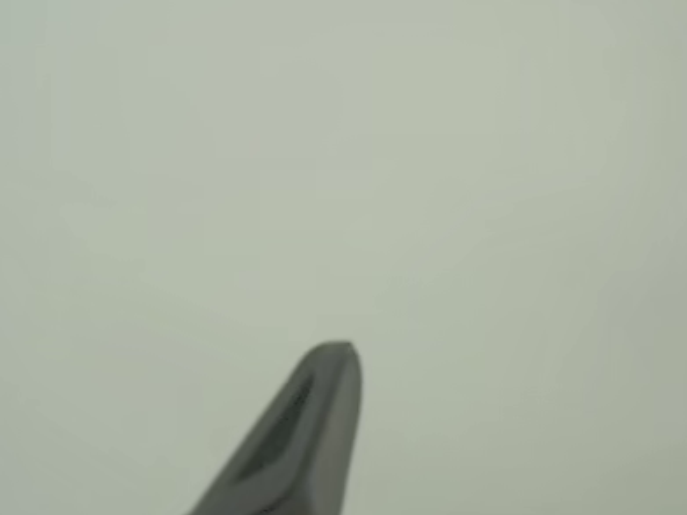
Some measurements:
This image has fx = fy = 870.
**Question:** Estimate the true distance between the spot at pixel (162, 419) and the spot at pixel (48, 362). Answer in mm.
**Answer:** Straight line: 92 mm.

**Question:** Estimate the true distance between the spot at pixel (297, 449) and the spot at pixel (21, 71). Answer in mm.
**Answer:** Straight line: 532 mm.

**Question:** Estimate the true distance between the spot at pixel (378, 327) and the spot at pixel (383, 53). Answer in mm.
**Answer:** Straight line: 198 mm.

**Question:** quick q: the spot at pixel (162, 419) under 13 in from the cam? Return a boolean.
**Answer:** False

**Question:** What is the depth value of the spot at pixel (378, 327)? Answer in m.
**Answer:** Its depth is about 0.630 m.

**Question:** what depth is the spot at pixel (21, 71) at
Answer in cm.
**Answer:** Depth: 57.1 cm.

